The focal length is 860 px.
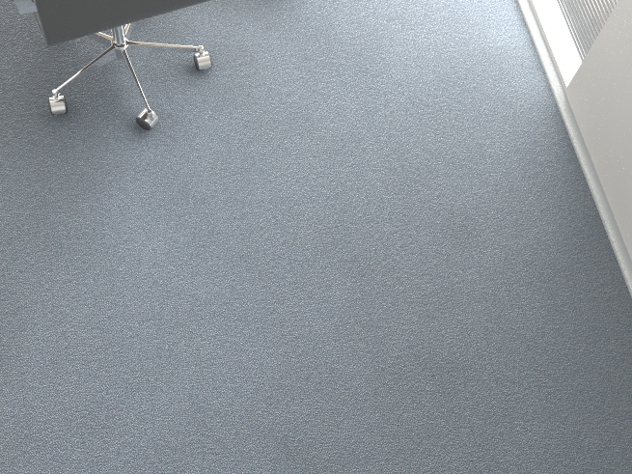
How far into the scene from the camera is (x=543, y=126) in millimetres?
2954

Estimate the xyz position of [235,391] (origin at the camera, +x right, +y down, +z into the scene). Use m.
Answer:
(-0.23, 0.44, 2.45)

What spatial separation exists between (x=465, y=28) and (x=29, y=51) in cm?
153

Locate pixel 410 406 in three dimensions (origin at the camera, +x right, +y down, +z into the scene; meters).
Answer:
(0.27, 0.49, 2.48)

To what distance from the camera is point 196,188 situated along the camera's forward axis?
2720 millimetres

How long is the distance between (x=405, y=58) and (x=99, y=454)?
1.66 m

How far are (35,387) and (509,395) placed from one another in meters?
1.35

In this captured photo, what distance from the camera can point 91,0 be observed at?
221 centimetres

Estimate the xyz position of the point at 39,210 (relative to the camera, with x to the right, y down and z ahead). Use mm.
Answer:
(-838, -79, 2635)

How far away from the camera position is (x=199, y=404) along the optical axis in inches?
95.4

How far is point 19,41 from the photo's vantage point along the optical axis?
9.51 feet

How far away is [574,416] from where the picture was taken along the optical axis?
2.51 meters

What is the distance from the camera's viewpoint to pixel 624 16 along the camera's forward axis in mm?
2553

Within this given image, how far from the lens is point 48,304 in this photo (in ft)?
8.24

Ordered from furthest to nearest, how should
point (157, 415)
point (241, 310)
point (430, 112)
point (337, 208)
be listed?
point (430, 112), point (337, 208), point (241, 310), point (157, 415)

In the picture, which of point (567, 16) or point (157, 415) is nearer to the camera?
point (157, 415)

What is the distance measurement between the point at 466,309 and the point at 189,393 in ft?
2.85

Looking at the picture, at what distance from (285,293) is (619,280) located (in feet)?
3.55

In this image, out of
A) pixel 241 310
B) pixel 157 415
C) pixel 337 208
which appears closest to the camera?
pixel 157 415

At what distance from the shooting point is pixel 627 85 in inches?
102

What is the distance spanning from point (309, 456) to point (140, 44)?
141cm

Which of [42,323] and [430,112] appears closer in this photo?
[42,323]

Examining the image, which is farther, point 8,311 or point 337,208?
point 337,208
